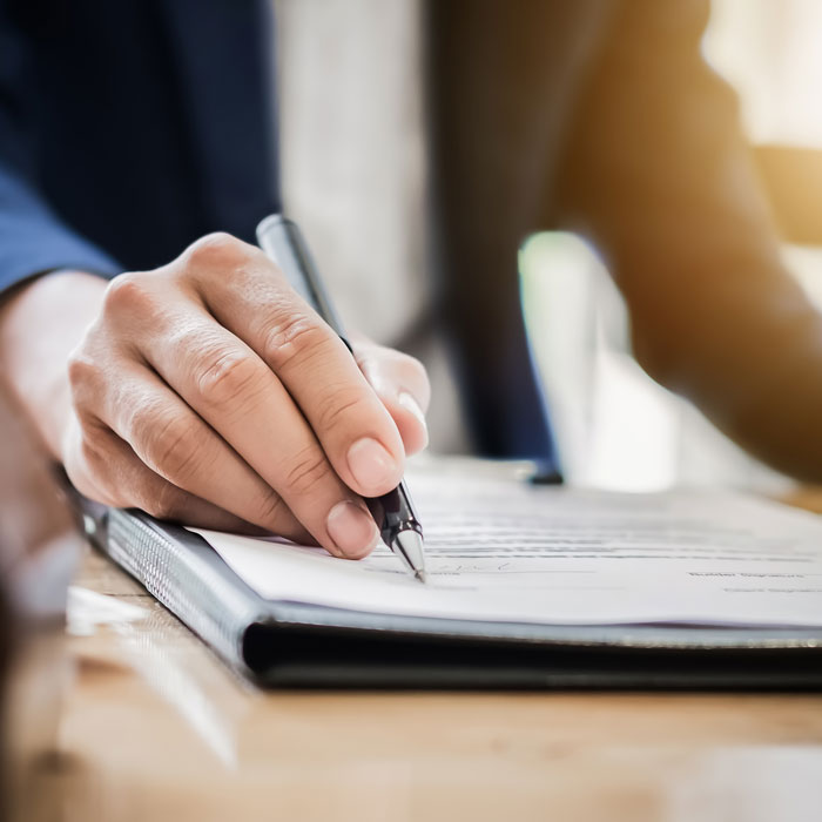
* **estimated depth of the pen @ (314, 291) (mm):** 389
